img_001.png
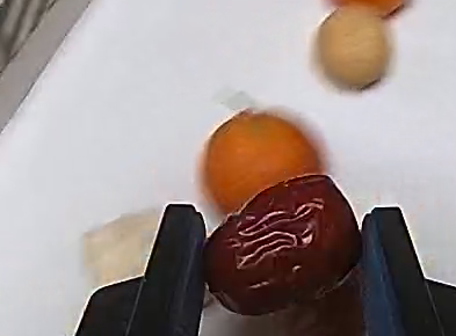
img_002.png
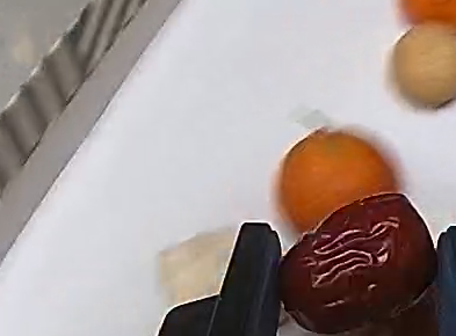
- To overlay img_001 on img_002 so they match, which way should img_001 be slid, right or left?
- right
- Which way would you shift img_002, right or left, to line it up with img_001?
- left
